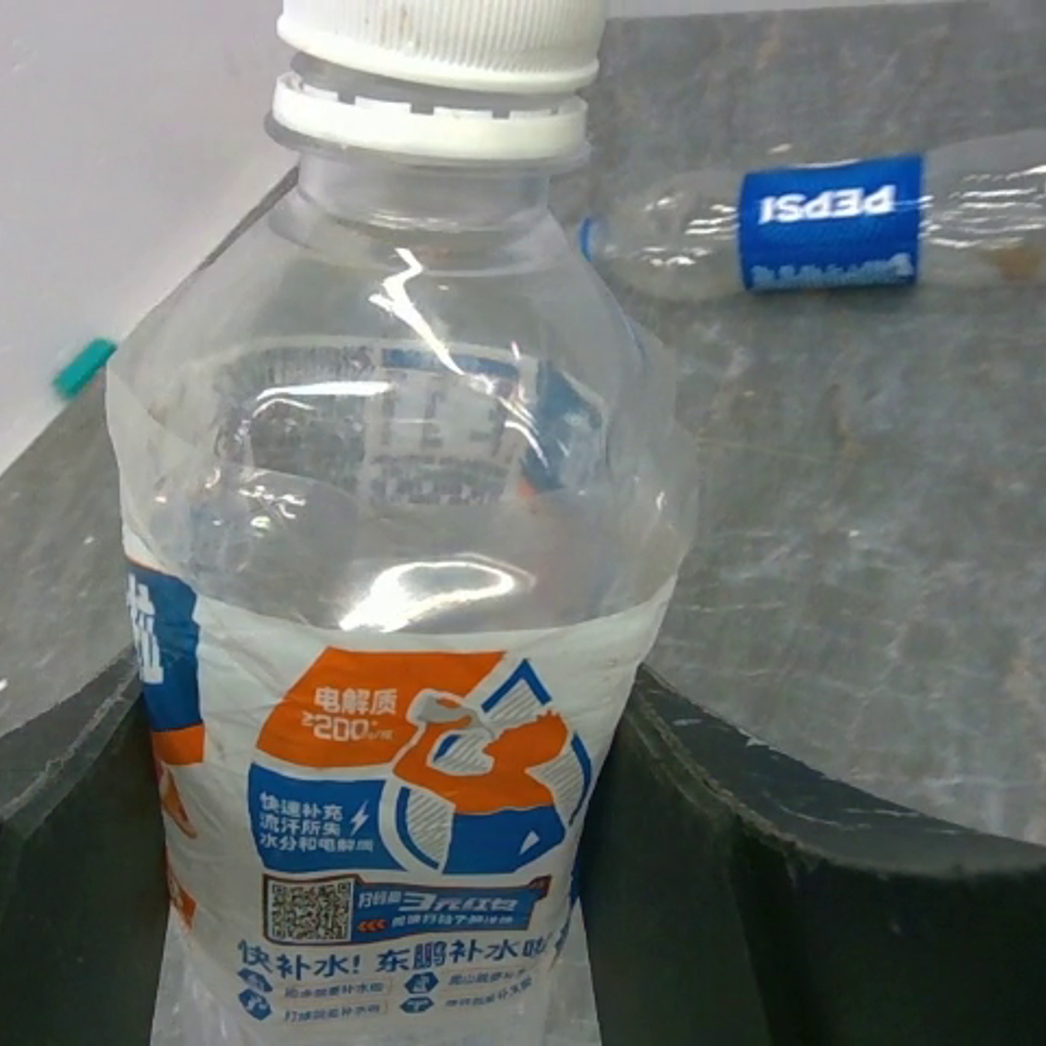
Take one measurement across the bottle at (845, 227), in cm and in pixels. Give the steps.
Physical size ≈ 5.3 cm
Opposite edges: (841, 164), (850, 283)
Size in the image = √((850 - 841)² + (283 - 164)²) = 119 px
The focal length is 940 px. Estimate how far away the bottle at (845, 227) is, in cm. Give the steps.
Depth = focal length × physical size / size in the image = 940 × 5.3 / 119 = 41.9 cm
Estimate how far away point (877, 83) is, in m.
0.544
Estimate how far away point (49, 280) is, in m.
0.659
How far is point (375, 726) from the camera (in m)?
0.092
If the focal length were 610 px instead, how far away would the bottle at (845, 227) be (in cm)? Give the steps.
Depth = focal length × physical size / size in the image = 610 × 5.3 / 119 = 27.2 cm
